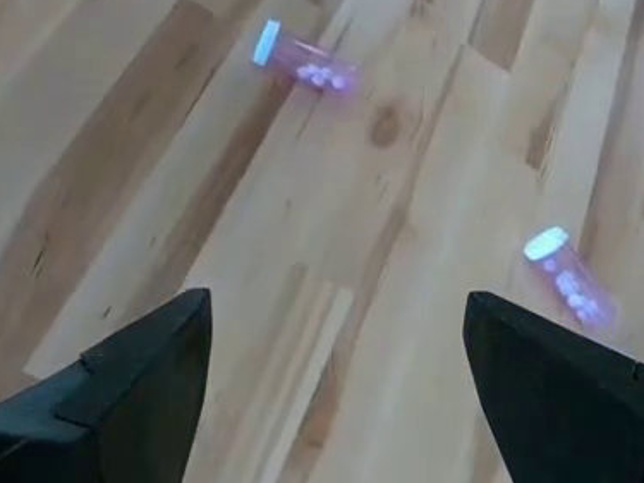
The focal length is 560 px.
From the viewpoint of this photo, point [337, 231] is 12.8 in away.
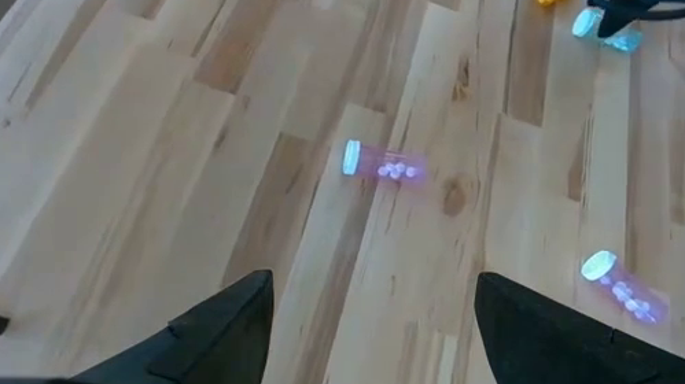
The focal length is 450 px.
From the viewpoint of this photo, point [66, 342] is 10.9 in away.
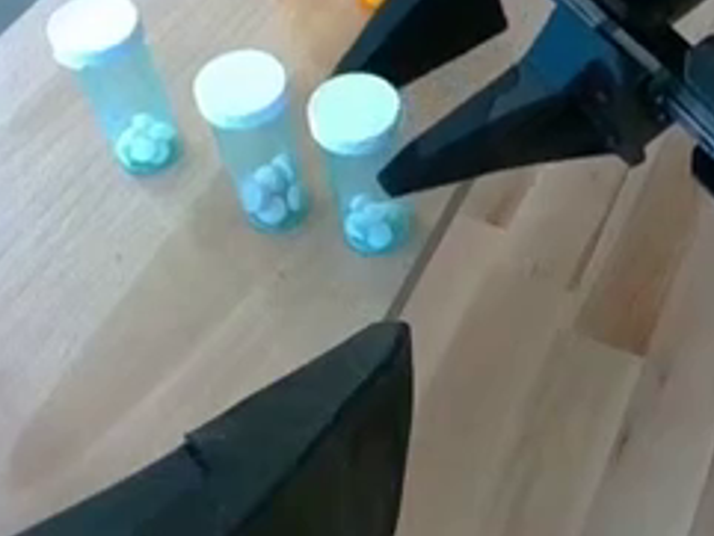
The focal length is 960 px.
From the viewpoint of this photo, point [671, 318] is 18.0 in away.
